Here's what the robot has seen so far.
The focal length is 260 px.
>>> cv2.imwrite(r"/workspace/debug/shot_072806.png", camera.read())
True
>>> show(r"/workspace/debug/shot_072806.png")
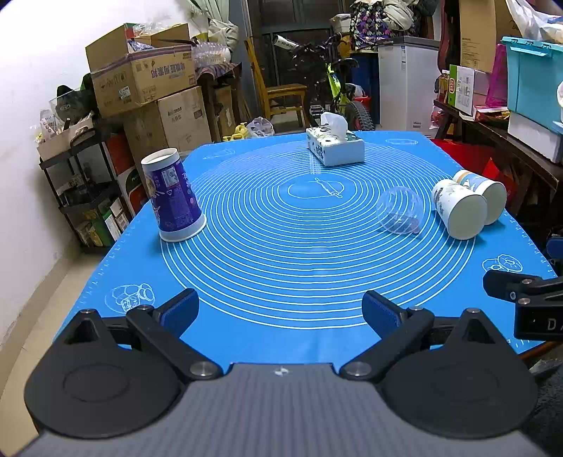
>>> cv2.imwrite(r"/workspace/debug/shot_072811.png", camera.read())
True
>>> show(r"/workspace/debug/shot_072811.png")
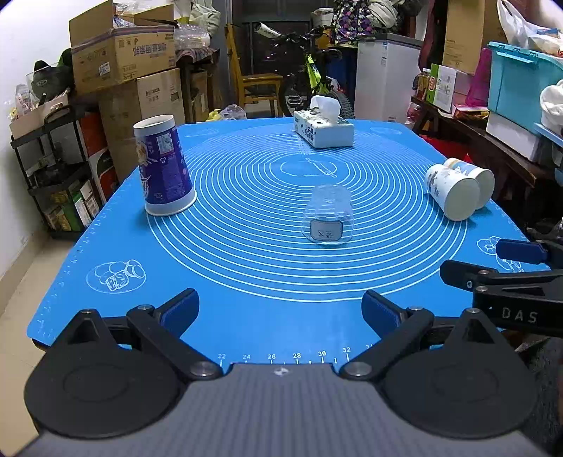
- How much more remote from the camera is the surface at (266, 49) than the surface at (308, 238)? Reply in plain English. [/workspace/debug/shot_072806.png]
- With the surface at (308, 238) set to zero depth, the surface at (266, 49) sits at 224.8 centimetres.
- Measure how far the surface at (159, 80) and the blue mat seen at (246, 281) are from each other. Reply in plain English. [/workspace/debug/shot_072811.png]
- Between the surface at (159, 80) and the blue mat seen at (246, 281), the distance is 110.4 centimetres.
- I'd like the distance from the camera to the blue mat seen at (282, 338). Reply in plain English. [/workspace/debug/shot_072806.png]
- Seen from the camera, the blue mat seen at (282, 338) lies at a depth of 22.7 centimetres.
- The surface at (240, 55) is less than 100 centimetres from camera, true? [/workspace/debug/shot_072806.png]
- No
